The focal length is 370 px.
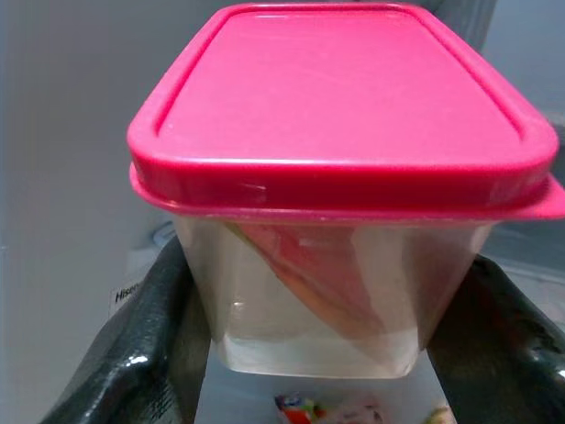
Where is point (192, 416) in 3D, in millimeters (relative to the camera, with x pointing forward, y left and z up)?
(75, 18, -41)

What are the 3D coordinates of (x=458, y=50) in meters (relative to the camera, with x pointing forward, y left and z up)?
(0.074, -0.036, 0.033)

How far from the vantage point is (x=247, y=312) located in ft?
0.25

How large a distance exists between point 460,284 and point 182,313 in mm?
53

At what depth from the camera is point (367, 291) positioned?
68 millimetres

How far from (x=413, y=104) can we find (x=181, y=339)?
0.182 feet

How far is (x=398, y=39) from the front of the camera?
0.270ft

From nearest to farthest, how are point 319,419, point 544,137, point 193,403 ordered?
point 544,137 → point 193,403 → point 319,419

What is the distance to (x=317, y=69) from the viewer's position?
71 mm

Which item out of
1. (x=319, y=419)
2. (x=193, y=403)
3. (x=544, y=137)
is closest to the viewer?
(x=544, y=137)

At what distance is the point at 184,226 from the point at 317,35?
5.5cm

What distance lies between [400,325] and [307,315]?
0.062 feet

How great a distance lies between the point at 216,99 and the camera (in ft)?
0.20

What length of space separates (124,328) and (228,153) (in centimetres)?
3.4

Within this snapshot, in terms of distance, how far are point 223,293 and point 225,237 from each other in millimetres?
15

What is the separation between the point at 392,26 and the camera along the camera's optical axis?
0.293ft

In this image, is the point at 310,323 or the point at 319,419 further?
the point at 319,419

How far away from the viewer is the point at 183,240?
0.06 metres

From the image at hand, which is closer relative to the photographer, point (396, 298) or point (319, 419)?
point (396, 298)

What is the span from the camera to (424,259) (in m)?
0.06

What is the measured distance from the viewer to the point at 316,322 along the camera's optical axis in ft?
0.25

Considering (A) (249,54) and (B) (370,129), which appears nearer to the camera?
(B) (370,129)

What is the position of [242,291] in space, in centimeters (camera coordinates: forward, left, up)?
(7.0, 0.7, -1.5)
